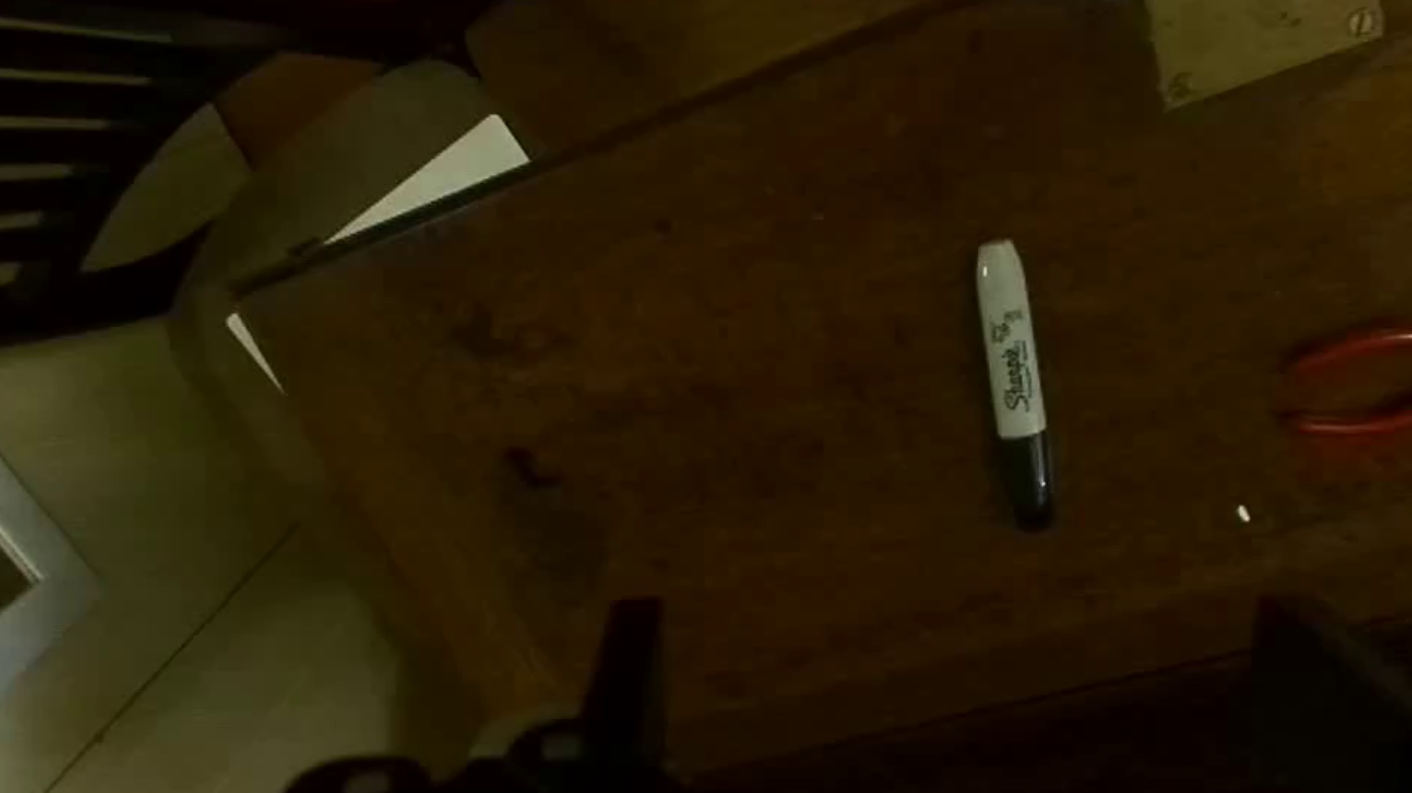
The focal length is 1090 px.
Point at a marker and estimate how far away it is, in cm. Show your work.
Location: (999, 268)
Edge pixels: (997, 241), (1033, 528)
Apparent size = √((1033 - 997)² + (528 - 241)²) = 289 px
Physical size ≈ 13.3 cm
Depth = focal length · physical size / apparent size = 1090 · 13.3 / 289 = 50.2 cm
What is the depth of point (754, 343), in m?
0.499
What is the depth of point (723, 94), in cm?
45.1
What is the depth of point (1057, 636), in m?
0.551
